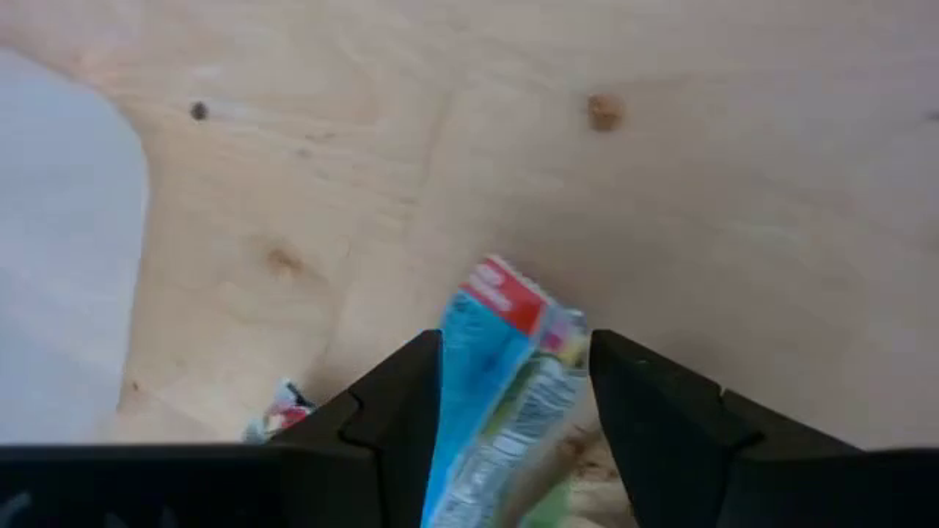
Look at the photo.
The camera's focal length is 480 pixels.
Work out how far the gripper fingertips are from the blue-and-red granola bar seen at (503, 367). A rough figure will do.
=> 1 cm
